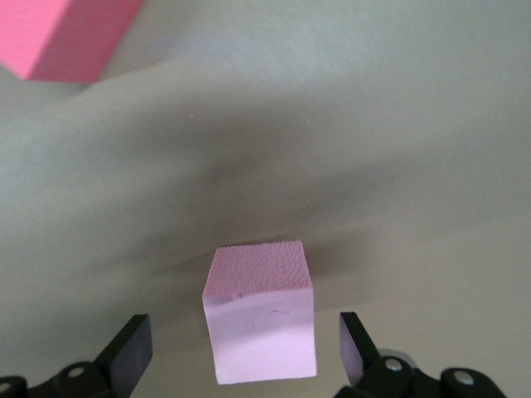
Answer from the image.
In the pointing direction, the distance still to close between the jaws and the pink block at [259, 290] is 0.9 centimeters.
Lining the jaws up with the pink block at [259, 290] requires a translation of 0.6 centimeters to the right and 1.0 centimeters up.
